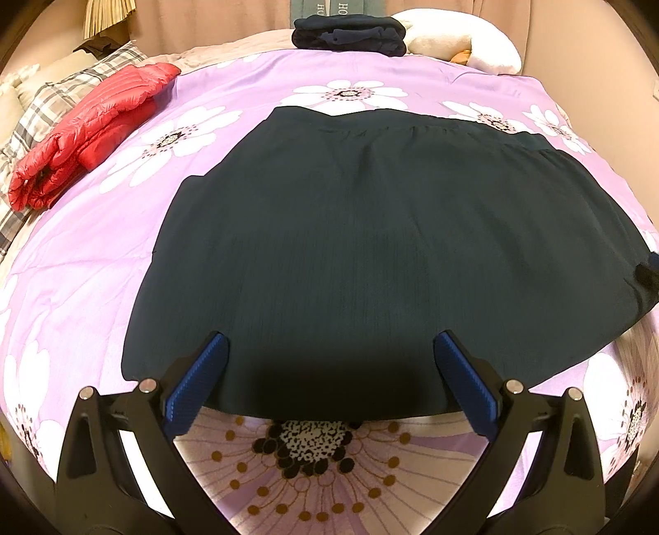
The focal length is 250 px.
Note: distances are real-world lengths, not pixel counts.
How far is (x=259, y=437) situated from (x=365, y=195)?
0.528ft

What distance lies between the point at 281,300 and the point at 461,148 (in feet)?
0.738

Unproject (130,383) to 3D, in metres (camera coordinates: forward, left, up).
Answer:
(0.095, 0.110, -0.067)

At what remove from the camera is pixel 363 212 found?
0.158 metres

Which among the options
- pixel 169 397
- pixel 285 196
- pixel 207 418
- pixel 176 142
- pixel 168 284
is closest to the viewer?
pixel 169 397

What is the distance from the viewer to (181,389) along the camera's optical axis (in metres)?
0.065

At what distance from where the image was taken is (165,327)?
0.110 meters

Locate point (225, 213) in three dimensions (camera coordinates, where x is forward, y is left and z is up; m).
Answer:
(0.158, 0.070, 0.032)

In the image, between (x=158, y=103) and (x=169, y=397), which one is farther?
(x=158, y=103)

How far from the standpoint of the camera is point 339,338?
113 mm

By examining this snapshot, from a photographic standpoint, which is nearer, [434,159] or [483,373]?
[483,373]

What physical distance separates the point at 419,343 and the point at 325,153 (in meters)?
0.171

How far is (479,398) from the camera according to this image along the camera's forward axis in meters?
0.065

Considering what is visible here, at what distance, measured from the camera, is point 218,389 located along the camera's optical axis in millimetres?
98

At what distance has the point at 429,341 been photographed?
11.1 cm

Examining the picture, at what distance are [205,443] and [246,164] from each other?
20.5cm

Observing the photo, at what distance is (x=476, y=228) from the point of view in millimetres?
151
